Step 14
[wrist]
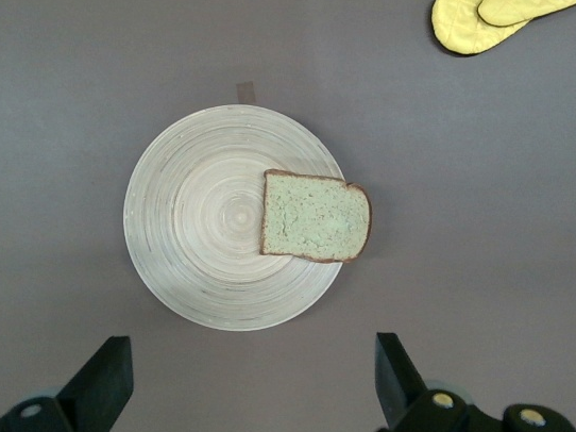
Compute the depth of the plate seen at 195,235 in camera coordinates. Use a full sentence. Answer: In camera coordinates, the plate seen at 195,235 has a depth of 57.5cm.
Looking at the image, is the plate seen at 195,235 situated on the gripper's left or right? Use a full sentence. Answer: The plate seen at 195,235 lies to the gripper's left.
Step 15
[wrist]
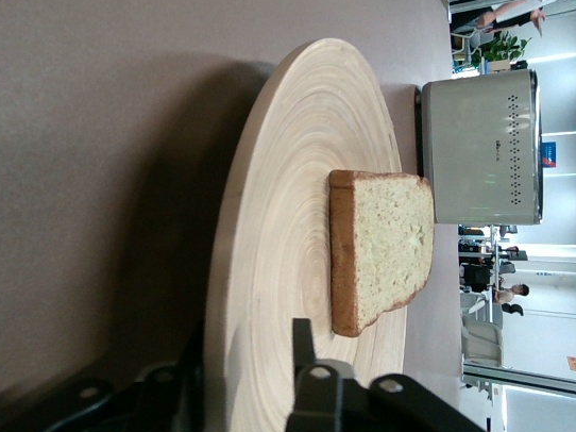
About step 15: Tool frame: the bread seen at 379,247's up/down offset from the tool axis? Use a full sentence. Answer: In the end effector's frame, the bread seen at 379,247's up/down displacement from the approach line is 1.0cm up.
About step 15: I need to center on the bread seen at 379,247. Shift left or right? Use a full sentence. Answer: Relative to my fingers, the bread seen at 379,247 is on my right.
